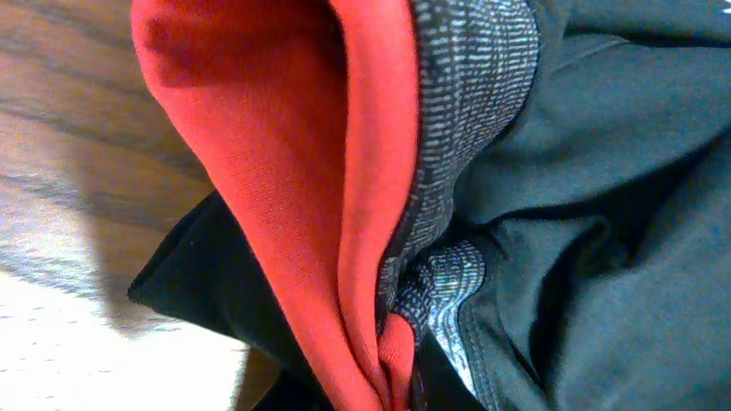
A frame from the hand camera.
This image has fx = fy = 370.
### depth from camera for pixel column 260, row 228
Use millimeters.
Pixel column 260, row 228 sits about 64 mm away.

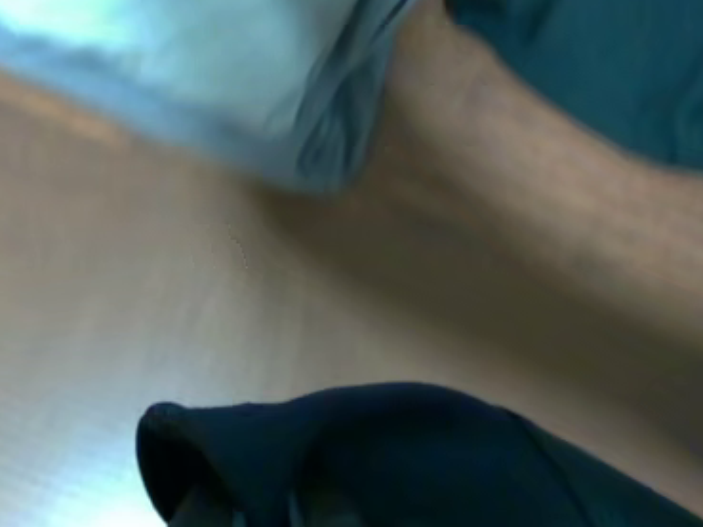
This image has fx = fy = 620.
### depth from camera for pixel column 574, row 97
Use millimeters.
Pixel column 574, row 97 sits about 322 mm away.

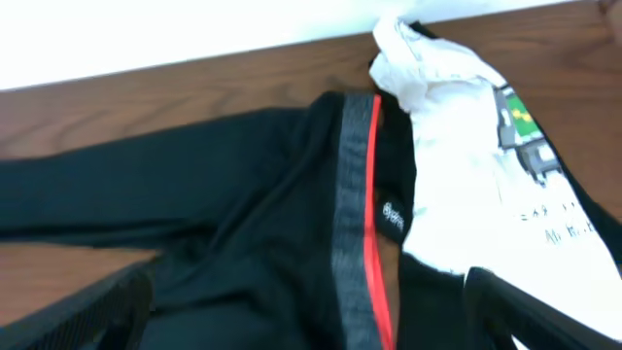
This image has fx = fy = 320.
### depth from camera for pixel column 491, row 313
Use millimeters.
Pixel column 491, row 313 sits about 81 mm away.

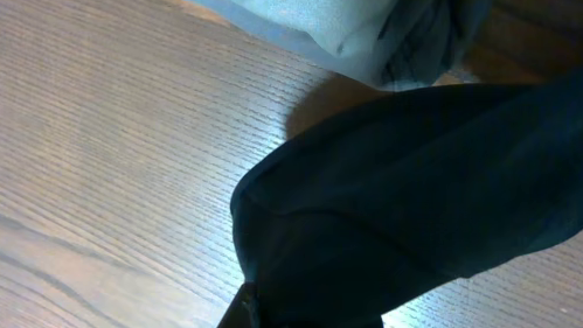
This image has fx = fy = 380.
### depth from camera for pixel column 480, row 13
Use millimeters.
Pixel column 480, row 13 sits about 150 mm away.

